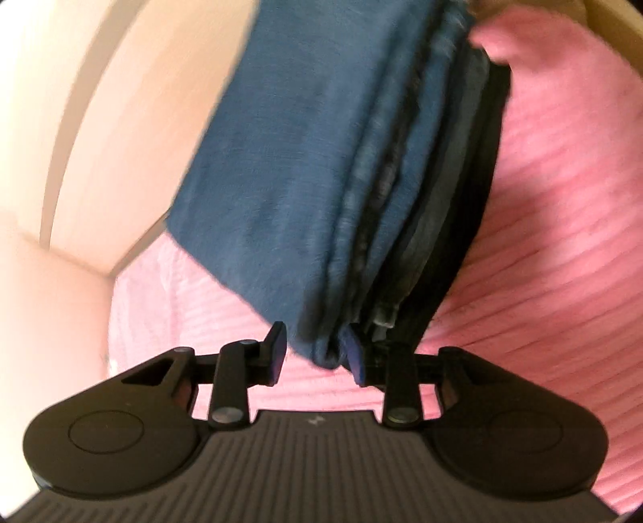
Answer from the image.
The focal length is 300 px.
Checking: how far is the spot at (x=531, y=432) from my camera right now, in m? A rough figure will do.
It's roughly 0.05 m from the lens.
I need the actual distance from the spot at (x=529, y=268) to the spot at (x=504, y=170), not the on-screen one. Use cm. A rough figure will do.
approx 8 cm
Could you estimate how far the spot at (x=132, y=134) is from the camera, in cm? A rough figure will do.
It's 40 cm away.
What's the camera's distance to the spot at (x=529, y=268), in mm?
I'd say 180 mm.
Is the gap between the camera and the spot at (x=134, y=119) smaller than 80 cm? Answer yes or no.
Yes.
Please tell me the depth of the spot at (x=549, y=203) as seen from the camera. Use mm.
About 177 mm from the camera.
